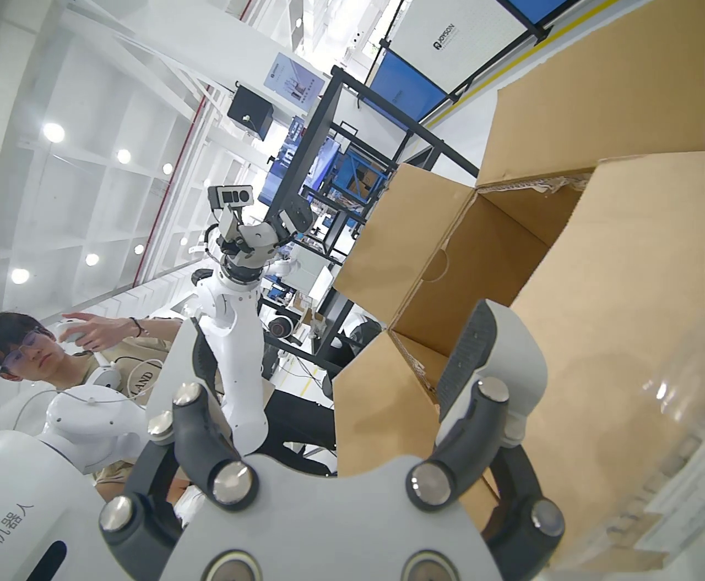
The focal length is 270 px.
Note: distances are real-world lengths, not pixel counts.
How far off is the spot at pixel (453,77) from the spot at pixel (483,366)?
Answer:
376.8 cm
How far off is the spot at pixel (385,549) from the spot at pixel (368,272)?
Answer:
39.6 cm
How far off is the spot at pixel (411,275) from the spot at pixel (566,67)?
Answer:
28.2 cm
I want to know how far the spot at pixel (239,340) is from the camera.
Answer:
48.1 cm
is the spot at pixel (385,549) nearer to camera compared to the spot at pixel (411,275)
Reply YES or NO.
Answer:
YES
